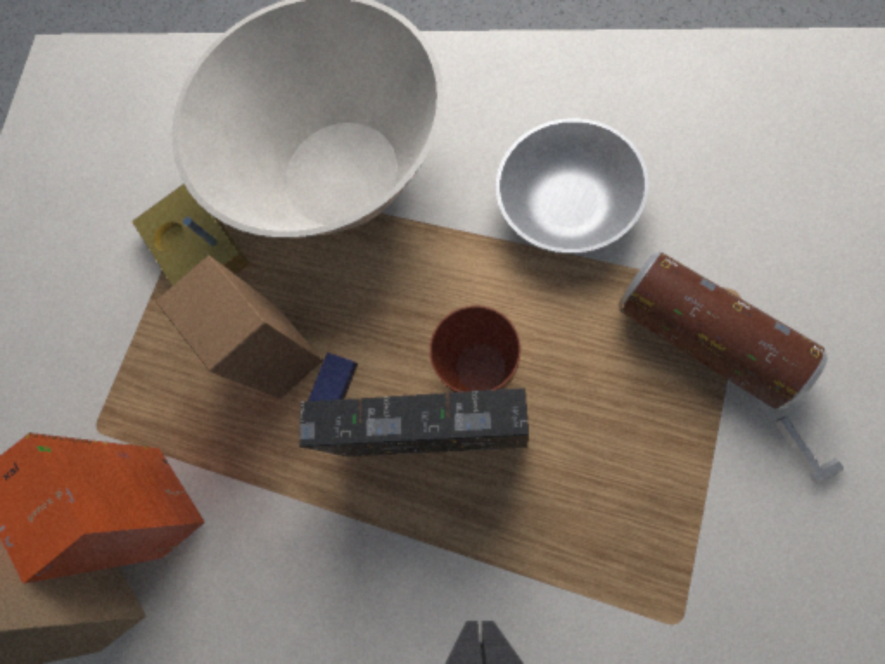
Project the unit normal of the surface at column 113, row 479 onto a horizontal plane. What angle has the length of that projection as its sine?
About 90 deg.
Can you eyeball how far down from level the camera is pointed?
About 73 deg.
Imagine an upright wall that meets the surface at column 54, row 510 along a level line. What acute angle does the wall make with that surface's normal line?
About 0 deg.
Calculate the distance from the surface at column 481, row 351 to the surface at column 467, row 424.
About 5 inches.
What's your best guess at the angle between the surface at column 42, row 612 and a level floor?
About 76 deg.
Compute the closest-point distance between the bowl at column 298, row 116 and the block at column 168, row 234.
About 1 inch.
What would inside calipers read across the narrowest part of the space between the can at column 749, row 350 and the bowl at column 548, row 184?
About 1 inch.
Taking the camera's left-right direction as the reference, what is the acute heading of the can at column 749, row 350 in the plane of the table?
About 38 deg.
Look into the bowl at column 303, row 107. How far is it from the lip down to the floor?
About 4 inches.
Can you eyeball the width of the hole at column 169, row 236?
About 1 inch.
